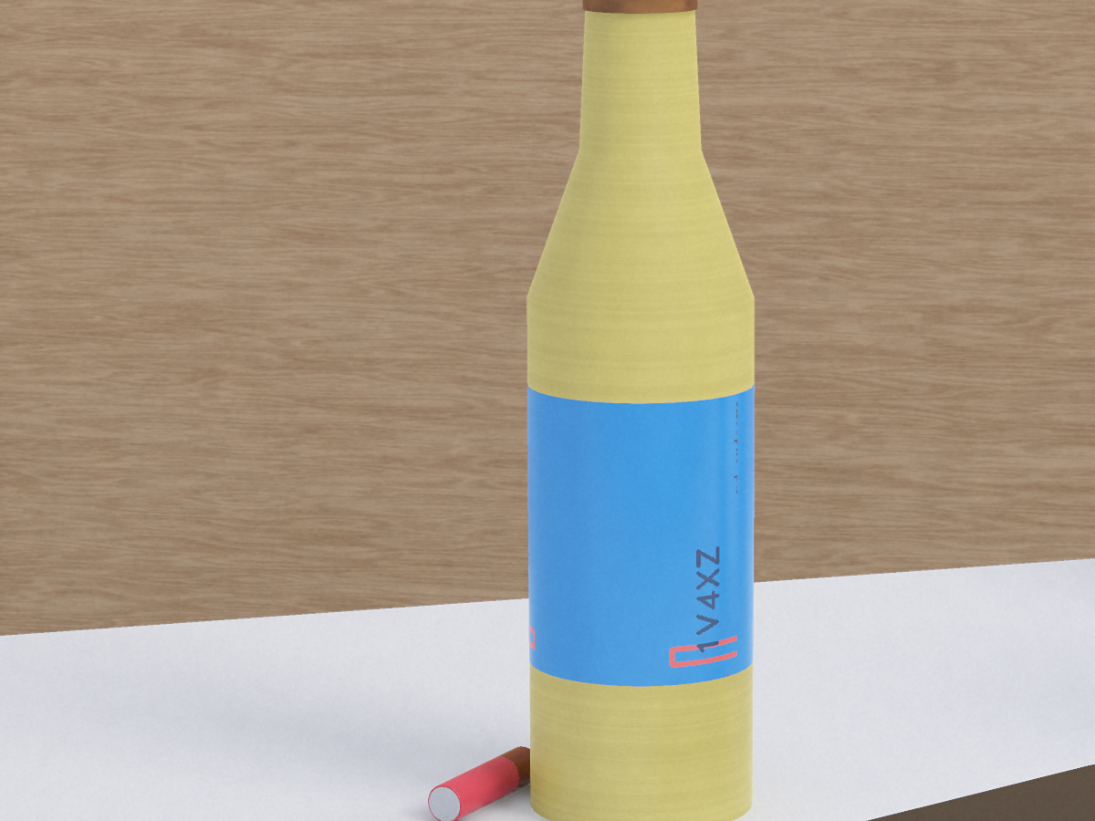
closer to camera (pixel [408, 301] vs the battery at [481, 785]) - The battery at [481, 785].
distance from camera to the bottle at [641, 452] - 1.04m.
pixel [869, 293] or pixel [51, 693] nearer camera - Pixel [51, 693].
